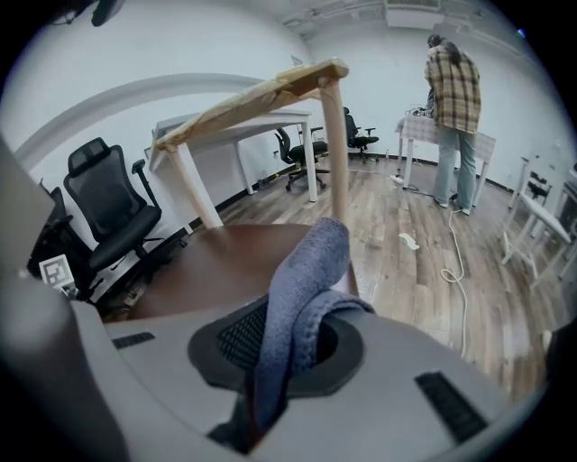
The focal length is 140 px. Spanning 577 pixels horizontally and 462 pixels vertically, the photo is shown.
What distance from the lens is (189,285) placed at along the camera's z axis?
208 mm

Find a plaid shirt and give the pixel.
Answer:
[454, 108]

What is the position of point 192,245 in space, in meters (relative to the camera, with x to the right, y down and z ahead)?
(-0.225, 0.037, 0.308)

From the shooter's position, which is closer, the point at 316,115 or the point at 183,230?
the point at 183,230

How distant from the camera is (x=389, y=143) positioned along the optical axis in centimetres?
205.4

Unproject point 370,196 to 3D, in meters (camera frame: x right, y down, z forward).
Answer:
(0.841, -0.332, 1.143)

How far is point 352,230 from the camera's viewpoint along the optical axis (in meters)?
0.832

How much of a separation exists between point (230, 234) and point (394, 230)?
0.958 metres

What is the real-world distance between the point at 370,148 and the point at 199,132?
338.4 centimetres

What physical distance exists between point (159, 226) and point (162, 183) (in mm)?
389

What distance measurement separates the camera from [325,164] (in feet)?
7.897

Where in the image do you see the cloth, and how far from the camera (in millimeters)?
[302, 297], 78 millimeters

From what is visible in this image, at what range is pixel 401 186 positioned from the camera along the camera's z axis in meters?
1.207

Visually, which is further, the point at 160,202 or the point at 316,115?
the point at 316,115

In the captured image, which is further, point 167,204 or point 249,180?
point 249,180

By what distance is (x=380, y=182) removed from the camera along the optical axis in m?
1.354

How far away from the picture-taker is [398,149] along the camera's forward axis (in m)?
2.005

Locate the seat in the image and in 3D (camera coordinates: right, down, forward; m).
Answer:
[225,266], at (-0.094, 0.060, 0.217)

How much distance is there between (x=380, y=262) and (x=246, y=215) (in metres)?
1.139

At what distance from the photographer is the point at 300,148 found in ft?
4.430
